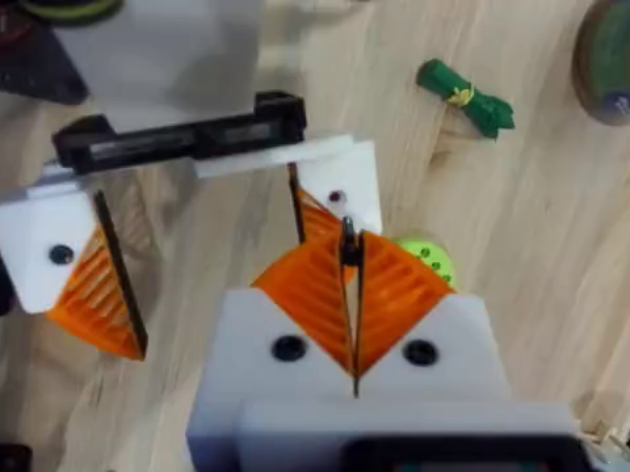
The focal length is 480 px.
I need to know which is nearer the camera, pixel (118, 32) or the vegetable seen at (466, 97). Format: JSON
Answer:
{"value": "pixel (118, 32)"}
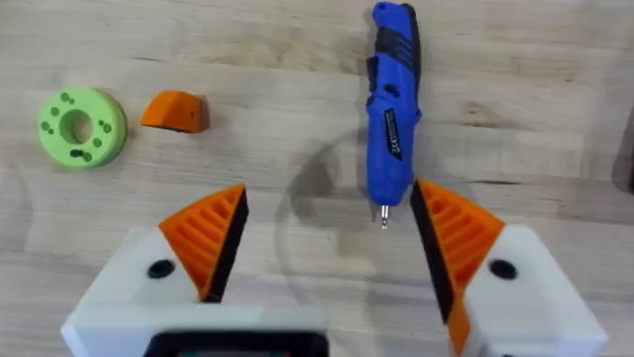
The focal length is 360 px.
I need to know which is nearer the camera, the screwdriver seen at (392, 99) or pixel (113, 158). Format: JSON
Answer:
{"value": "screwdriver seen at (392, 99)"}
